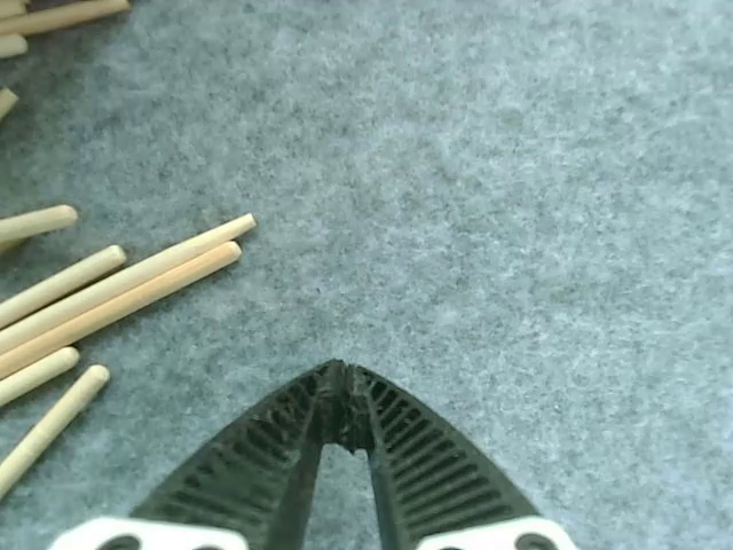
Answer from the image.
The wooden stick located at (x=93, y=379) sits 135 mm from the camera.
